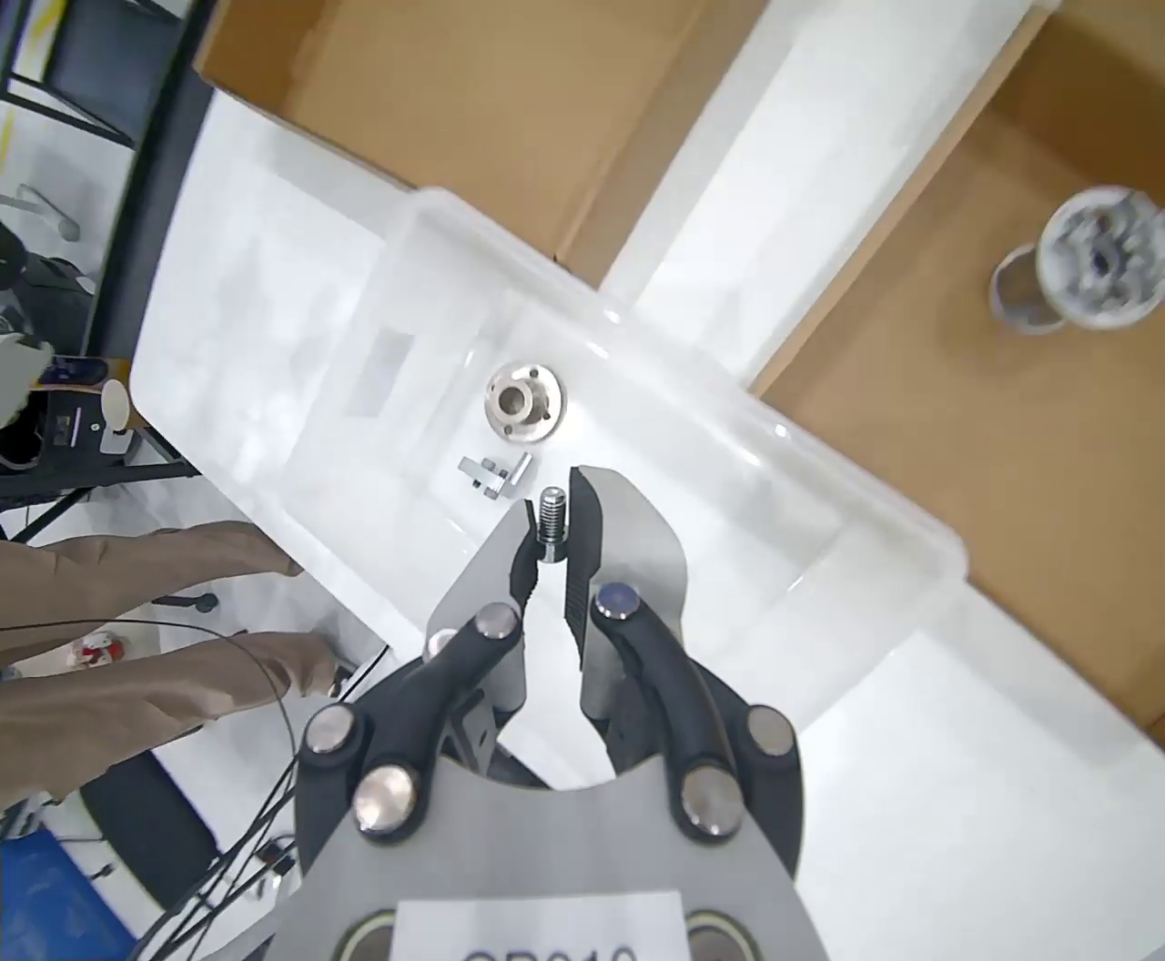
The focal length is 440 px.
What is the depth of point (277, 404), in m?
0.37
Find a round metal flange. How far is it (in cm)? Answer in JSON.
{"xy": [526, 403], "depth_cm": 28.1}
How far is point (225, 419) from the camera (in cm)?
38.9
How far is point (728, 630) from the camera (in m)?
0.29
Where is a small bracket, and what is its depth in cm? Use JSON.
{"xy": [494, 474], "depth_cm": 30.6}
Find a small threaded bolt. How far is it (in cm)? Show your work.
Pixel: (552, 520)
Opposite edges: (552, 486), (552, 563)
Apparent size = 563 − 486 = 77 px
Real size ≈ 2.1 cm
Distance from the camera = focal length × real size ÷ apparent size = 440 × 2.1 ÷ 77 = 12.0 cm
